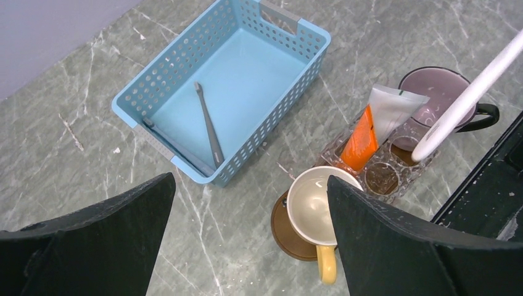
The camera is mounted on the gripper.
From the lens, the grey toothbrush near (213, 139) is about 44 centimeters away.
With respect to the fingers, the grey toothbrush near (213, 139) is located on the left.
Counting only the direction the gripper points, the blue slatted plastic basket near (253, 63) is ahead of the jaw tips by 36 centimeters.
